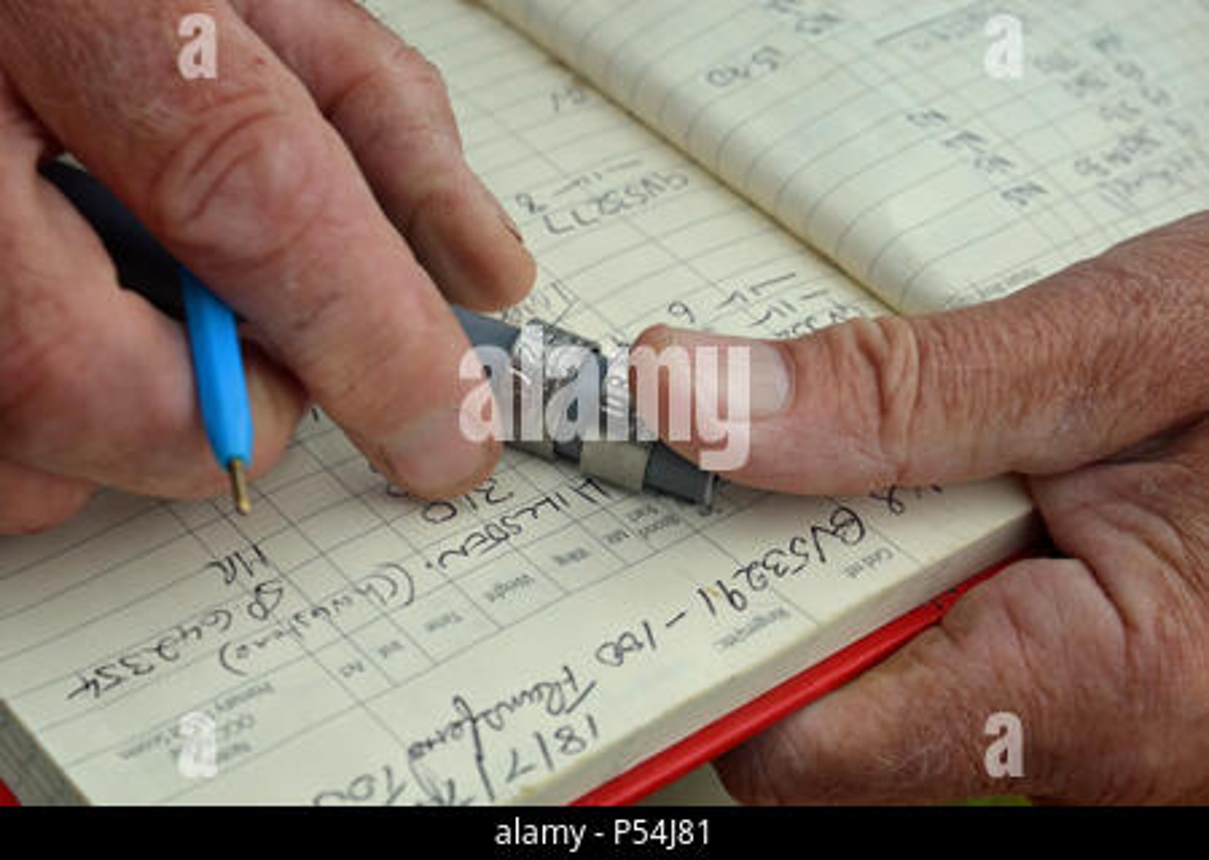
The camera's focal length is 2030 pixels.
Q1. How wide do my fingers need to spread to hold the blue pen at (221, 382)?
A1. 0.3 inches

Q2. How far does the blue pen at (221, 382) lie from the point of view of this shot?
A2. 10.8 inches

